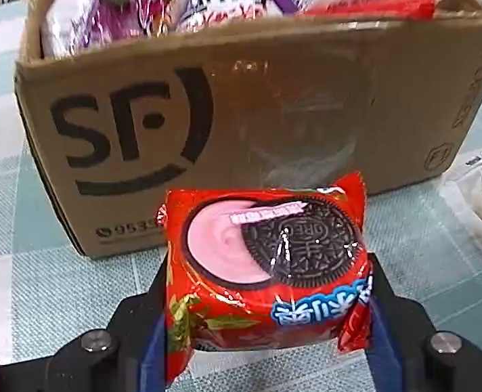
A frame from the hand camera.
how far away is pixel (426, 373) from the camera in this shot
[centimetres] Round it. It's about 7 centimetres away.
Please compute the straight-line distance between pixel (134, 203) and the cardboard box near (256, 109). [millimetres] Best guess: 73 millimetres.
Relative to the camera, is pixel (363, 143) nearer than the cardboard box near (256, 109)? No
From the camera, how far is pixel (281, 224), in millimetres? 107 millimetres.
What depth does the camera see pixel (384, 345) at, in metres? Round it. 0.08 metres from the camera.
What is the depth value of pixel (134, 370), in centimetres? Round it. That's 8 centimetres.
